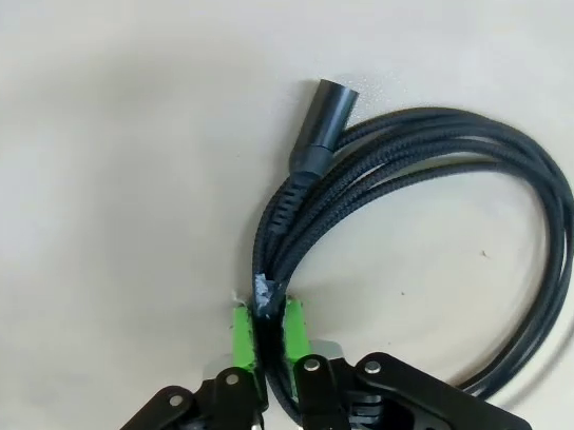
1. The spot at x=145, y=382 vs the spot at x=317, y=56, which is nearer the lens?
the spot at x=317, y=56
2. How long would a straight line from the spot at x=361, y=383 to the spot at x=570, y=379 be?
25.1cm
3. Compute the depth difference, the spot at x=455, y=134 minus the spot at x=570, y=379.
-8.6cm
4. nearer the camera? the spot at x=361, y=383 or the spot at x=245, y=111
the spot at x=361, y=383
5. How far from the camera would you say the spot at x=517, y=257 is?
16.7cm
